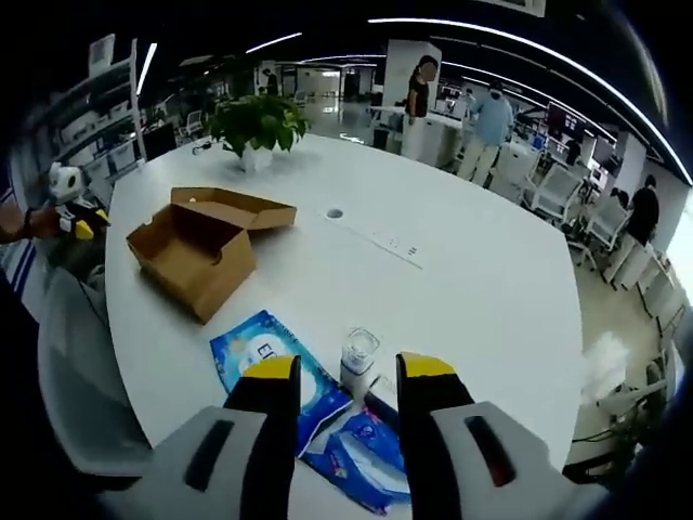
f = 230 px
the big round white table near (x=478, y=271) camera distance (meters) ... 0.430
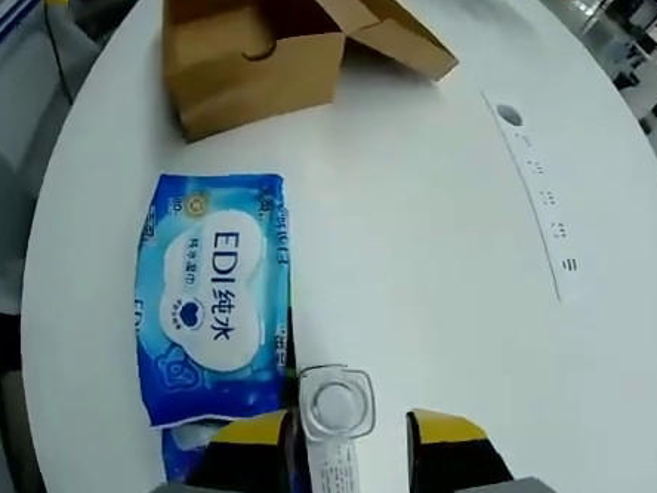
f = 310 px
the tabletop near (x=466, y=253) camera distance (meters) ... 0.261
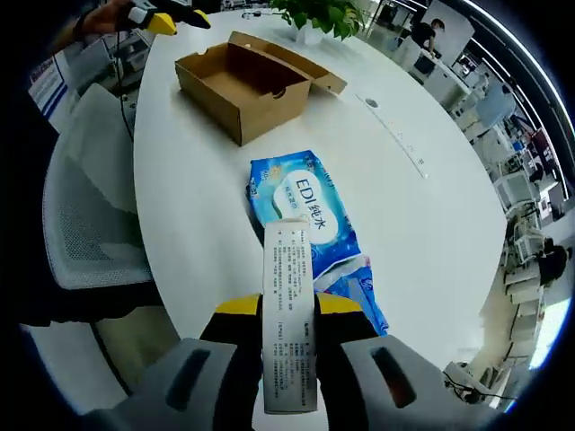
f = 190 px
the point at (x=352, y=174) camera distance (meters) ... 0.325
